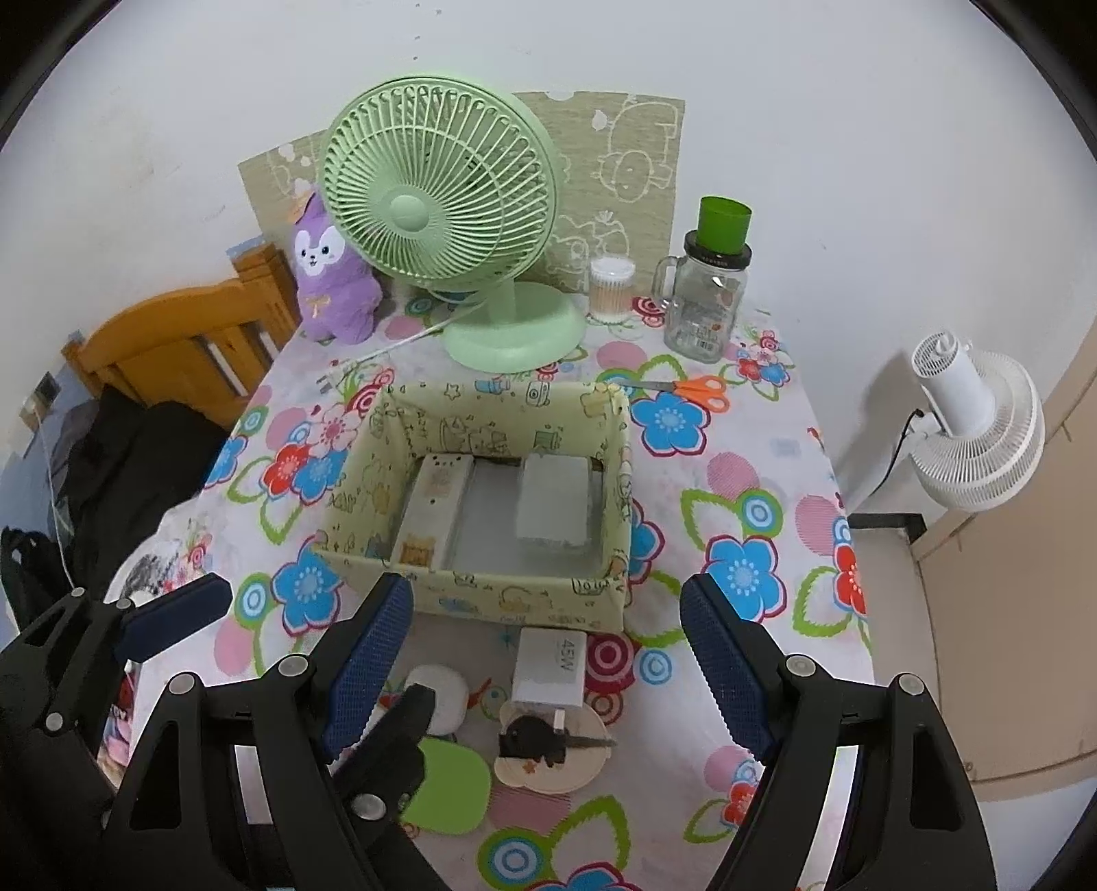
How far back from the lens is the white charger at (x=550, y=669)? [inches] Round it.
10

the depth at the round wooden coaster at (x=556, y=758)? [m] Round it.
0.24

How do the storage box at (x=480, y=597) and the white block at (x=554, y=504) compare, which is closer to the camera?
storage box

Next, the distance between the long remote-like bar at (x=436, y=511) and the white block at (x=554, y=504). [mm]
96

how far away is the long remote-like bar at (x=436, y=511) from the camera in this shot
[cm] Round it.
33

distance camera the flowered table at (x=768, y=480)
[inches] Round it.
15

